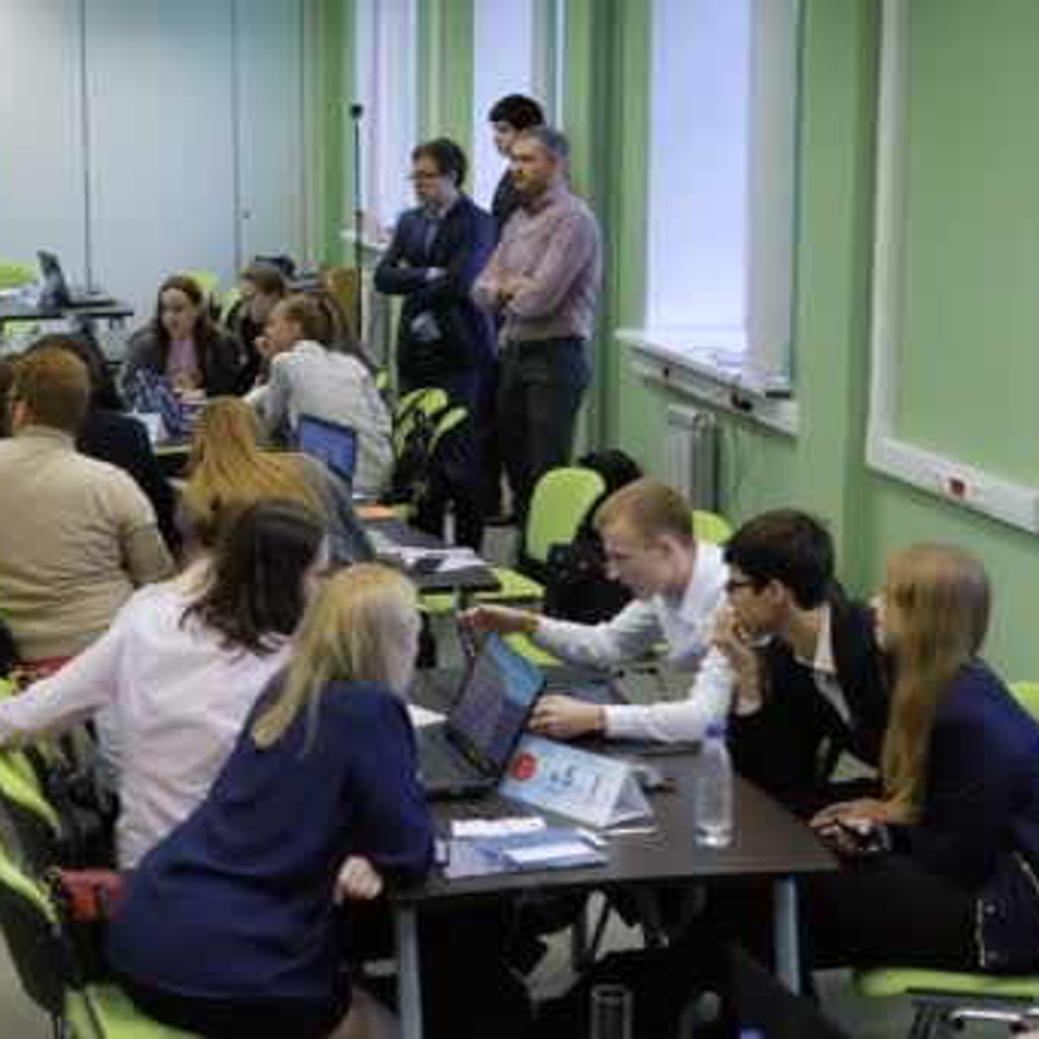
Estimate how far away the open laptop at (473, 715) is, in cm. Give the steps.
Edge pixels: (524, 658), (430, 795)
Physical size ≈ 28.6 cm
Size in pixels = √((524 − 430)² + (795 − 658)²) = 166 px
Focal length ≈ 2460 px
Depth = focal length × physical size / size in pixels = 2460 × 28.6 / 166 = 423.8 cm
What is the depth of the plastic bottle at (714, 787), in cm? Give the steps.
Edge pixels: (713, 731), (713, 848)
Physical size ≈ 18.7 cm
Size in pixels = 848 − 731 = 117 px
Depth = focal length × physical size / size in pixels = 2460 × 18.7 / 117 = 393.2 cm
